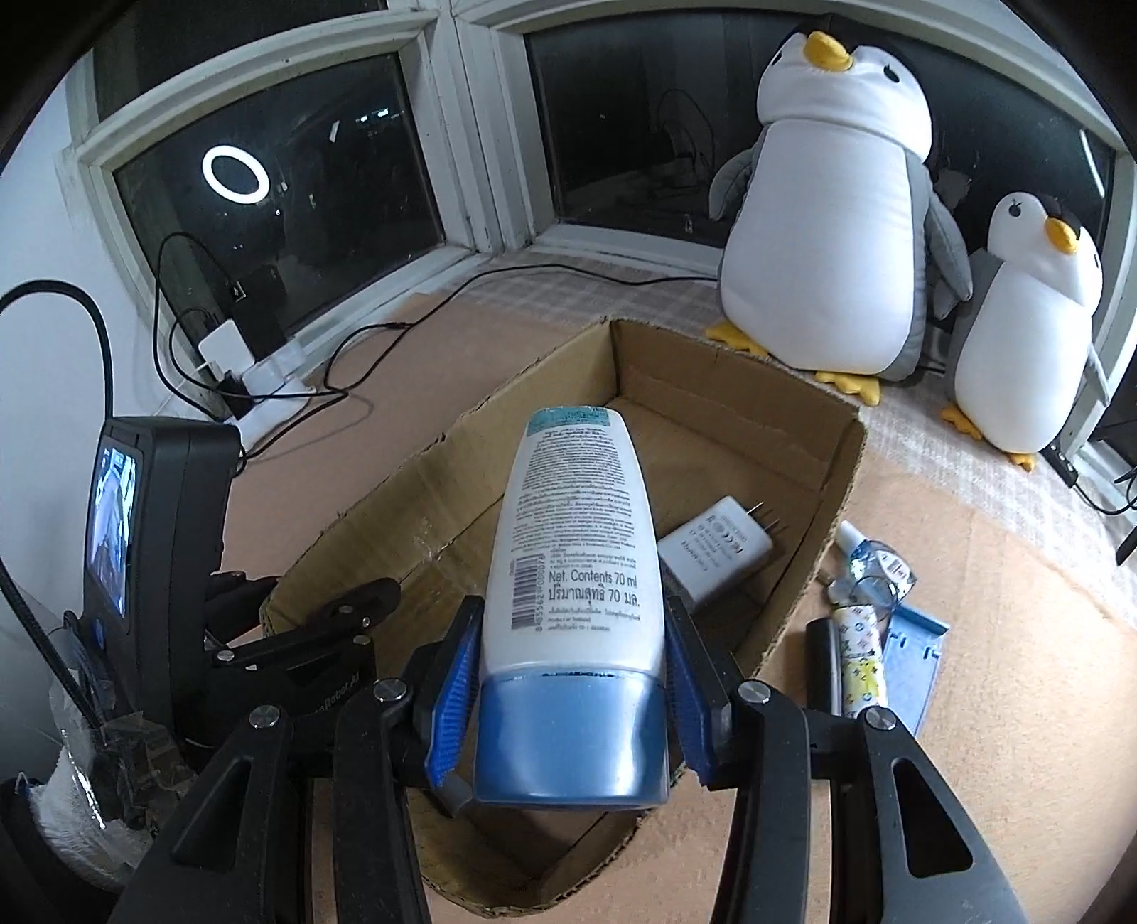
Input: Teleop here, how wide is the lotion bottle so I can set the jaws? Tell me briefly.
Output: The lotion bottle is approximately 4.4 centimetres in width.
Input: Which lies at a shorter distance from the camera: the patterned tube or the lotion bottle? Use a full sentence.
Output: Of the patterned tube and the lotion bottle, the shallower in depth is the lotion bottle.
Input: How far is the lotion bottle at (x=569, y=568) from the patterned tube at (x=864, y=657)? Use a full sentence.
Output: Going straight from the lotion bottle to the patterned tube covers 15.7 centimetres.
